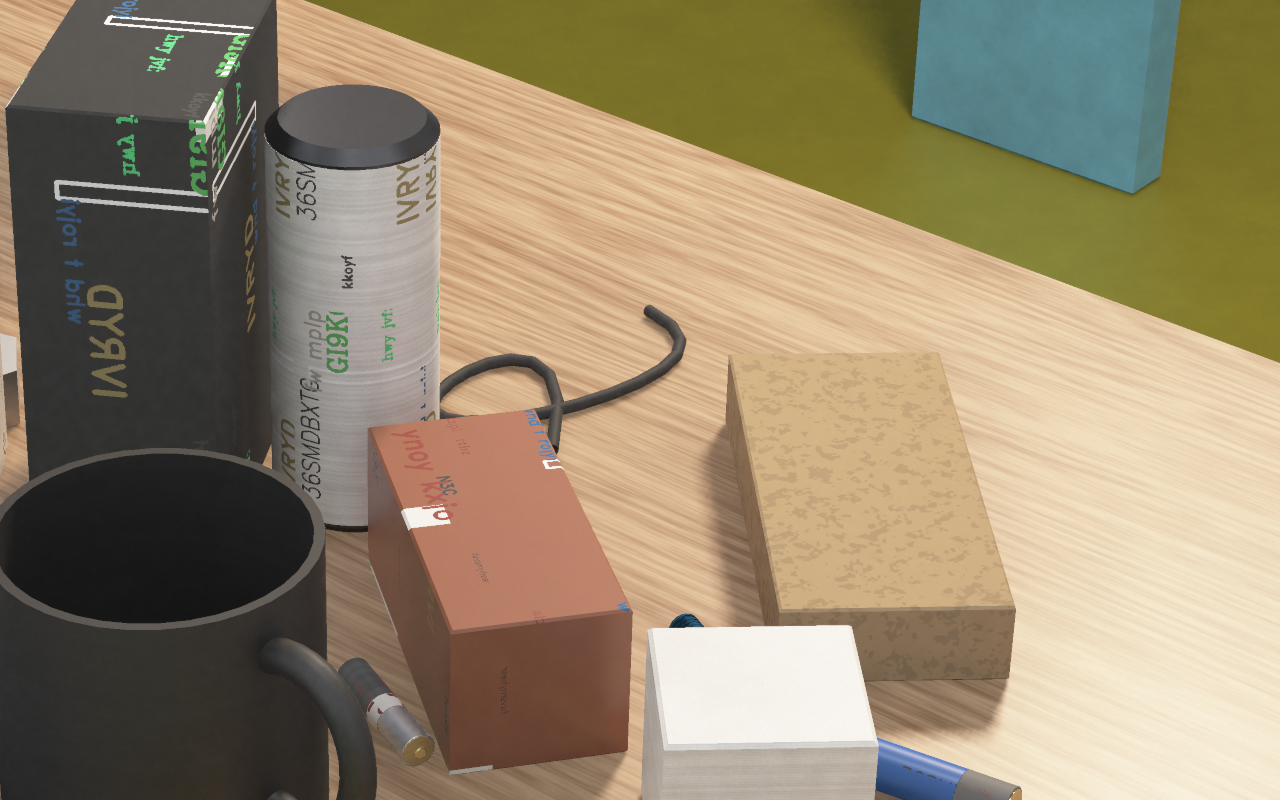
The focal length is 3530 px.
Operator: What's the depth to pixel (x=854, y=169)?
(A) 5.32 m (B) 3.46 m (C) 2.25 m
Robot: B
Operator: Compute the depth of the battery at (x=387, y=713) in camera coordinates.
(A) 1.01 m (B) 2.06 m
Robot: A
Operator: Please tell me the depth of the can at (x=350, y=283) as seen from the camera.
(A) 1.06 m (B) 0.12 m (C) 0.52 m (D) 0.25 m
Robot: A
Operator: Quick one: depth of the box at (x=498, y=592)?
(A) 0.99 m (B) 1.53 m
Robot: A
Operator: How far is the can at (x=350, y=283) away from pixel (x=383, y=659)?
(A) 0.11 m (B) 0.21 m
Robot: A
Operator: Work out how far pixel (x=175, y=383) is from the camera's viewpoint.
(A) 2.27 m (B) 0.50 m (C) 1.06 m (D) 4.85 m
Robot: C
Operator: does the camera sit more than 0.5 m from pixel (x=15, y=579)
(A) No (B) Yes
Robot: B
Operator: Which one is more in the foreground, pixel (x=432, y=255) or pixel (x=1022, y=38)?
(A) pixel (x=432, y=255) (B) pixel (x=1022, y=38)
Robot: A
